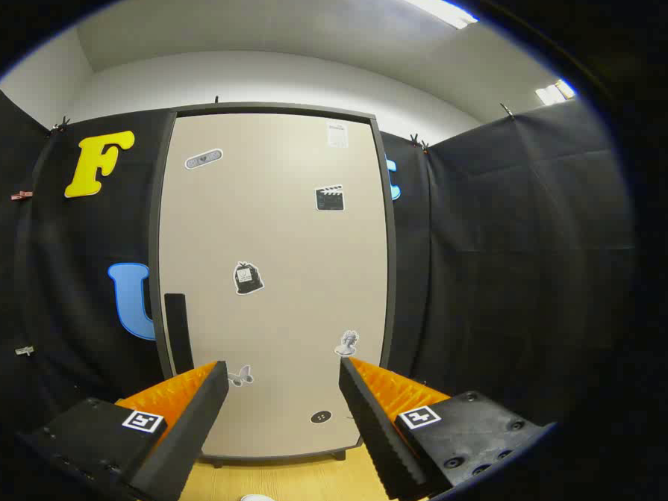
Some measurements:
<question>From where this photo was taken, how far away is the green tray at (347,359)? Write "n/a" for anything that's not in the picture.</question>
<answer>n/a</answer>
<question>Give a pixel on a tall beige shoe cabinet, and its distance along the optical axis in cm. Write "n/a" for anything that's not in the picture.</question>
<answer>(277,279), 32.5 cm</answer>
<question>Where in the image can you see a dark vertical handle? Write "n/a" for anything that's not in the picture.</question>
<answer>(178,331)</answer>
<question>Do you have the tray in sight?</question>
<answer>No.</answer>
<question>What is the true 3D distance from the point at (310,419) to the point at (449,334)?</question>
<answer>Around 68.8 cm.</answer>
